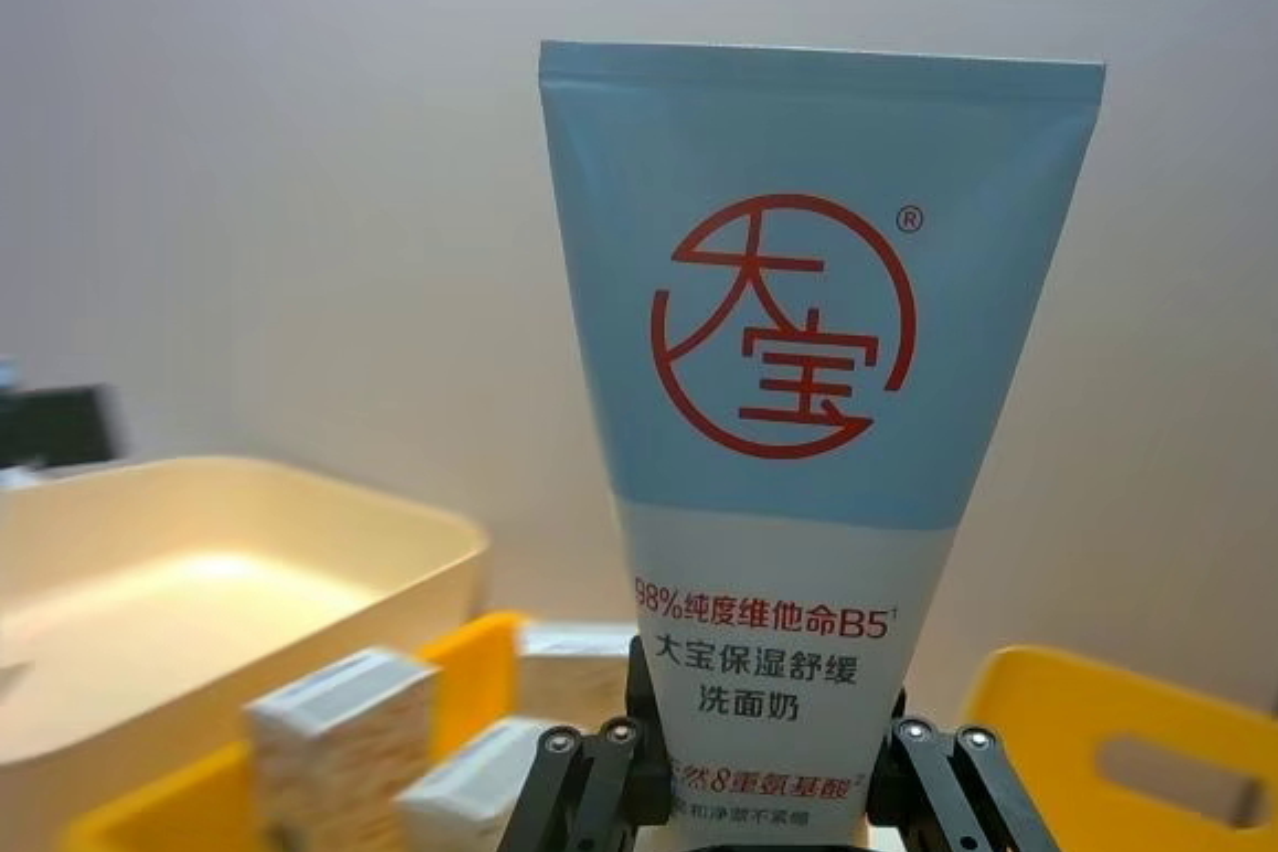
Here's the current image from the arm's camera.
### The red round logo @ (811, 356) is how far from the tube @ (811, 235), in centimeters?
1.7

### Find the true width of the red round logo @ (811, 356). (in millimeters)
36

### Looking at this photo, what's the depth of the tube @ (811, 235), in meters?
0.115

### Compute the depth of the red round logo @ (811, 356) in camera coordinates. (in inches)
4.8

